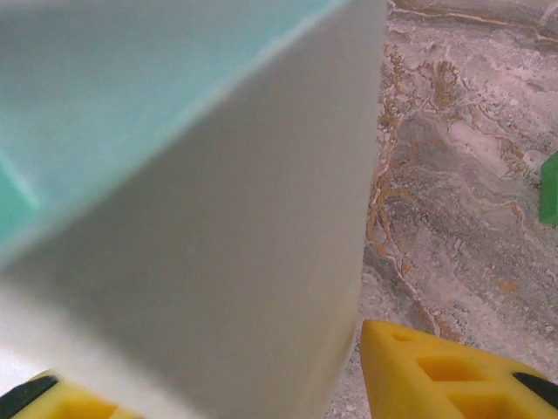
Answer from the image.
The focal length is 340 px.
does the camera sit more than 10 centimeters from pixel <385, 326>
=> No.
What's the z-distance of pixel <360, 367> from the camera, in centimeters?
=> Approx. 17.6 centimeters.
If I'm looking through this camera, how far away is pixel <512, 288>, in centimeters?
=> Approx. 16.5 centimeters.
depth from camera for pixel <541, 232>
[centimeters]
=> Approx. 16.8 centimeters.
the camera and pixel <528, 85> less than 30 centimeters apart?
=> Yes.
